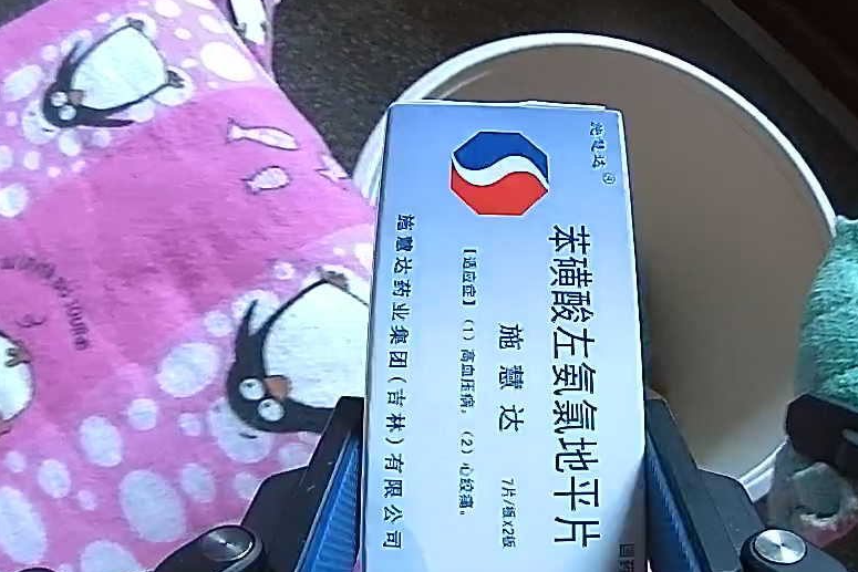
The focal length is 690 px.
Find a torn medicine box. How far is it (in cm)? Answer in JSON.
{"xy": [507, 394], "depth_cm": 10.7}
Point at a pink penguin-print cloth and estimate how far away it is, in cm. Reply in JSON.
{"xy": [45, 314], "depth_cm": 17.6}
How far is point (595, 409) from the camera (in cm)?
10.6
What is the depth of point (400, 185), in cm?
12.0
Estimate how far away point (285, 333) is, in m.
0.19
